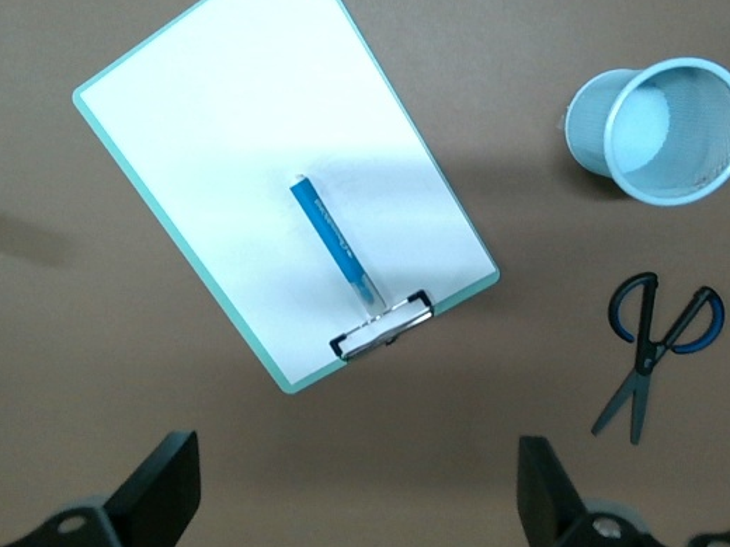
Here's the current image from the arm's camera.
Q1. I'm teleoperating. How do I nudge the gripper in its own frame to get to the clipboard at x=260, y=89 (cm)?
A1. 9.5 cm left; 15.6 cm up; 28.1 cm forward

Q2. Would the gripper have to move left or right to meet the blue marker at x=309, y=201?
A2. Left

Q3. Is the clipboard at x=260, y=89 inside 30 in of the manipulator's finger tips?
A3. Yes

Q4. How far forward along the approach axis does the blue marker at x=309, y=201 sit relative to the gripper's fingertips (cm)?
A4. About 27.8 cm

